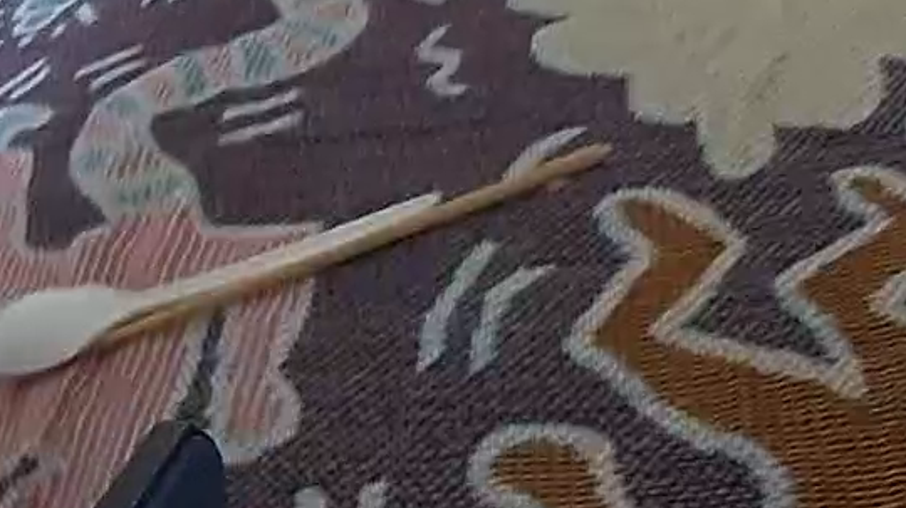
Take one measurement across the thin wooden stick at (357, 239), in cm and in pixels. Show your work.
Real size ≈ 16.9 cm
Edges: (98, 335), (610, 147)
Size in the image = sqrt((610 - 98)^2 + (335 - 147)^2) = 545 px
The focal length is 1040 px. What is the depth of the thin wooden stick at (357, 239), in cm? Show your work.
Depth = focal length * real size / size in the image = 1040 * 16.9 / 545 = 32.2 cm
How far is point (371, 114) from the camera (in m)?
0.360
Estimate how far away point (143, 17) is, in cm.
46.2
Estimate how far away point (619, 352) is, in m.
0.258
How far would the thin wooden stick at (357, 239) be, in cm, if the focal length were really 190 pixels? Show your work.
Depth = focal length * real size / size in the image = 190 * 16.9 / 545 = 5.9 cm
